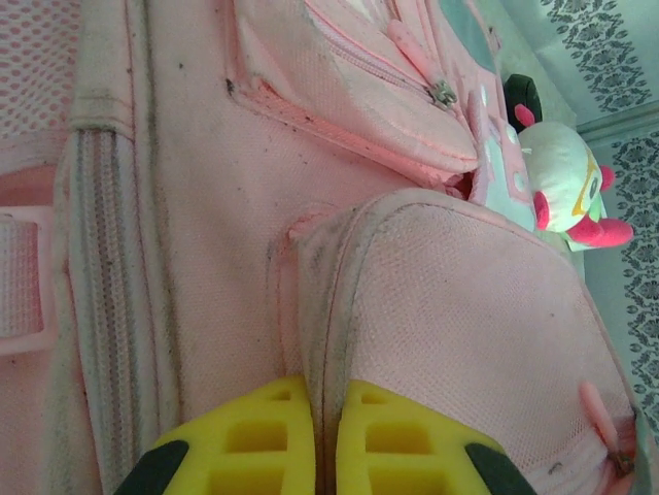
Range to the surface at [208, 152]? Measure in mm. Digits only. 122
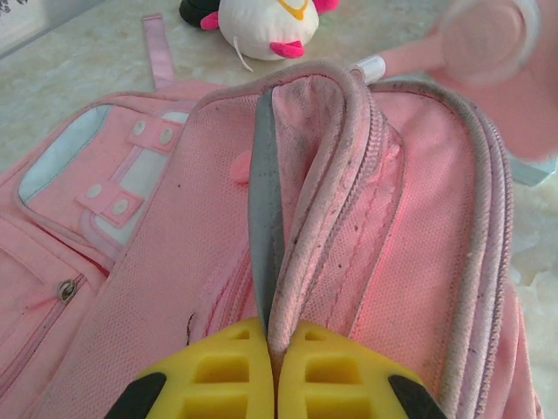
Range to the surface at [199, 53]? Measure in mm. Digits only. 443
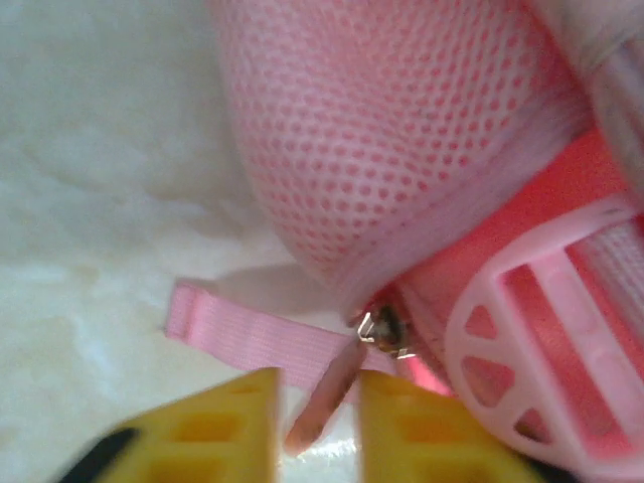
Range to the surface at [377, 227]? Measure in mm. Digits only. 82
